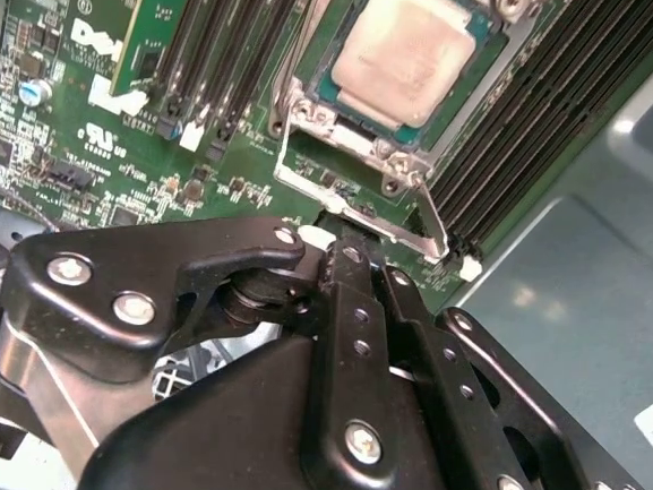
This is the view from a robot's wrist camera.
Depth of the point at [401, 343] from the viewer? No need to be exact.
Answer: Somewhere near 103 mm.
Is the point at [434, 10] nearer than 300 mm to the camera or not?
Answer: yes
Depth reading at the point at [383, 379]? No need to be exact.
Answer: That's 77 mm.
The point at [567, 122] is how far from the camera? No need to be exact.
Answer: Approximately 186 mm.
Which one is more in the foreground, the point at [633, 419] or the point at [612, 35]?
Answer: Pretty sure it's the point at [633, 419].
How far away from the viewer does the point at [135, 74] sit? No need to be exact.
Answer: Maybe 150 mm.
